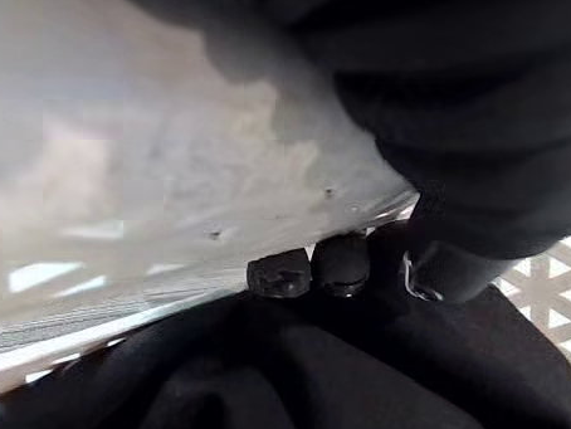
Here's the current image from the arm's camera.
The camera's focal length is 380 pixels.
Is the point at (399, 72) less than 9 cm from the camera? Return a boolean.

True

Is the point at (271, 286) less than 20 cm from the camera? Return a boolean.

True

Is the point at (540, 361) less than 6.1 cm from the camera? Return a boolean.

False

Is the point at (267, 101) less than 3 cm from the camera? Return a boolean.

False

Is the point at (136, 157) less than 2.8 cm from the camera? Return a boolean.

False

